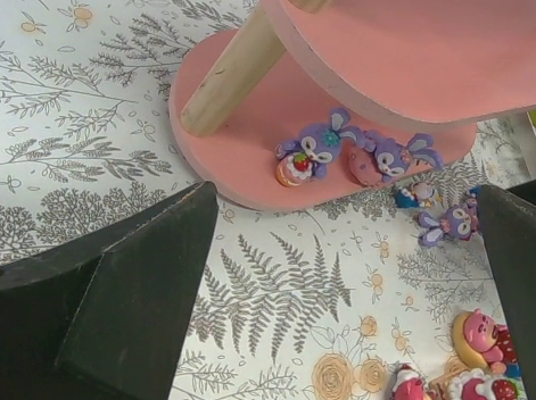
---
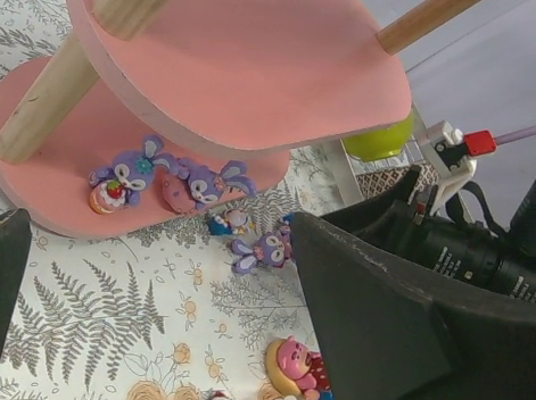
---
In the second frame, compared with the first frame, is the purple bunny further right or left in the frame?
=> left
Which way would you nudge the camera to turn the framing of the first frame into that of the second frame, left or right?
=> right
